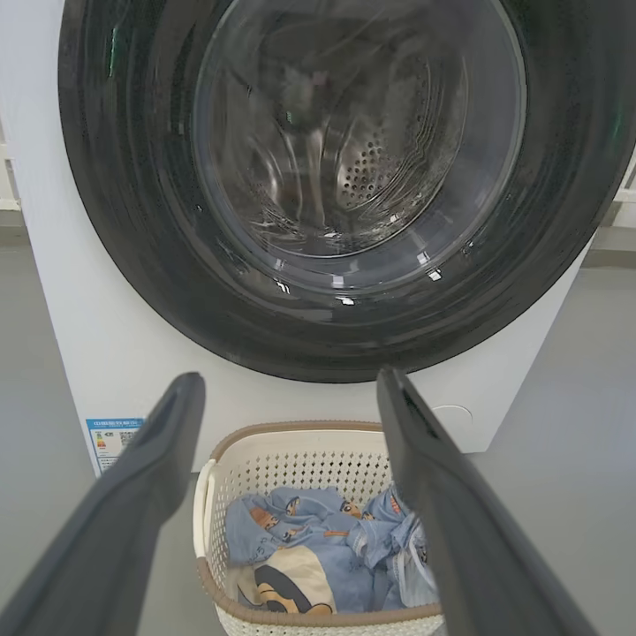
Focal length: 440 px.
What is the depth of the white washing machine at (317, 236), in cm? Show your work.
Actual span: about 52.0 cm
Edge pixels: (31, 236), (590, 236)
Apparent span = 590 - 31 = 559 px
Depth = focal length * actual span / apparent span = 440 * 52.0 / 559 = 40.9 cm
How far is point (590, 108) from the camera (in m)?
0.357
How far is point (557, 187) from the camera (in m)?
0.396
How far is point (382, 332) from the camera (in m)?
0.457
